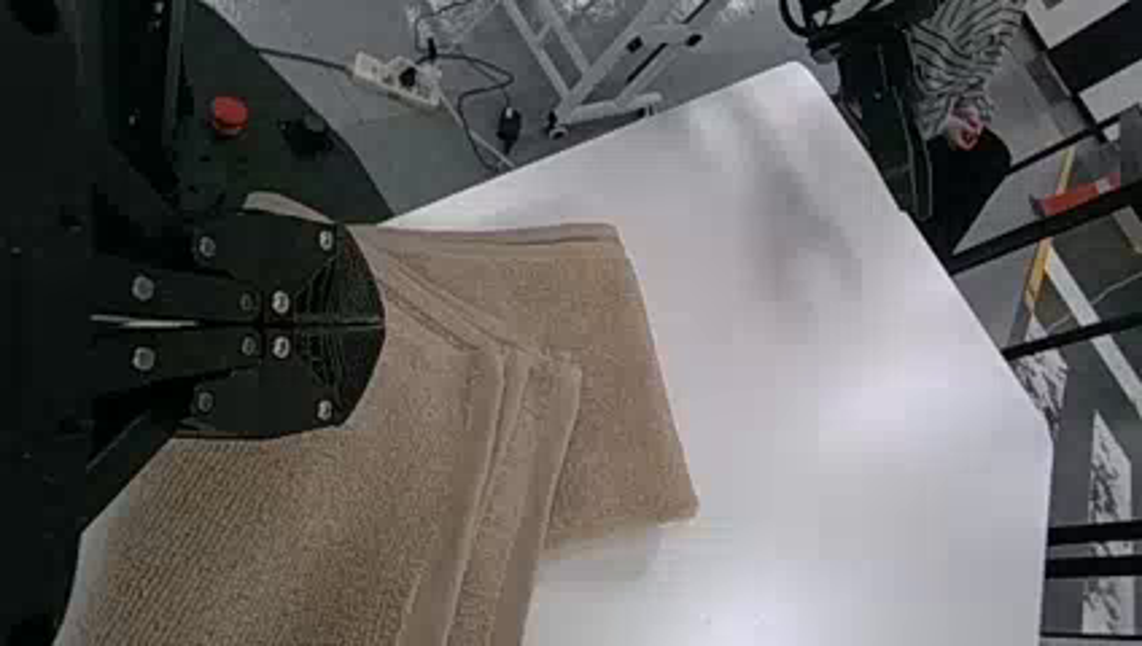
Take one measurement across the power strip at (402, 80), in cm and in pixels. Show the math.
Real size ≈ 19.6 cm
Edges: (355, 67), (441, 91)
Size in the image = sqrt((441 - 355)^2 + (91 - 67)^2) = 89 px
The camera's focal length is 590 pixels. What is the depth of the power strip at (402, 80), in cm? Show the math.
Distance from the camera = focal length * real size / size in the image = 590 * 19.6 / 89 = 129.9 cm
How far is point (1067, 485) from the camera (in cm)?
302.2
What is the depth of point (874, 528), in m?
0.461
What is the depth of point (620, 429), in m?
0.338
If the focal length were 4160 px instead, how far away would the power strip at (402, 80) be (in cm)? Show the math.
Distance from the camera = focal length * real size / size in the image = 4160 * 19.6 / 89 = 916.1 cm
